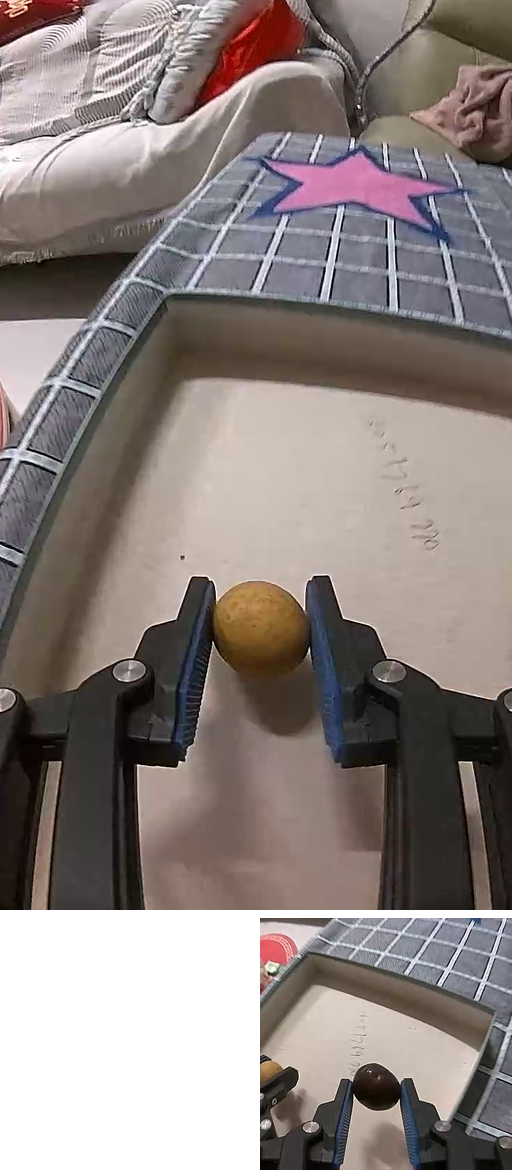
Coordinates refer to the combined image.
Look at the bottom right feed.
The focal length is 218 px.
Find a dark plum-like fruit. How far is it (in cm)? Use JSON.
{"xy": [375, 1086], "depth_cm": 11.0}
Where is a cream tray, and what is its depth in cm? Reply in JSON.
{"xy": [402, 981], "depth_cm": 18.2}
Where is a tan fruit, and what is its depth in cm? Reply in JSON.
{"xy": [267, 1070], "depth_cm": 15.9}
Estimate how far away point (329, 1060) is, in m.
0.191
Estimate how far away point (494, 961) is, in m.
0.201
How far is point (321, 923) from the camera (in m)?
1.359
